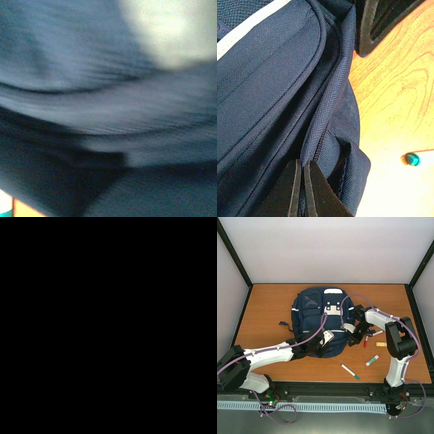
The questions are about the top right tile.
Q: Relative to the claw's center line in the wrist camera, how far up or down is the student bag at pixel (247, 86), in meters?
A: up 0.033m
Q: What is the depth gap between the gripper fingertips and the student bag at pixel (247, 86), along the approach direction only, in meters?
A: approximately 0.042m
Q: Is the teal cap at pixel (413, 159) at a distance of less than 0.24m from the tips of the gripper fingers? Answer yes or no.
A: yes
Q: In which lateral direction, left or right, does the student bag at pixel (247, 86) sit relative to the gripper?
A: left
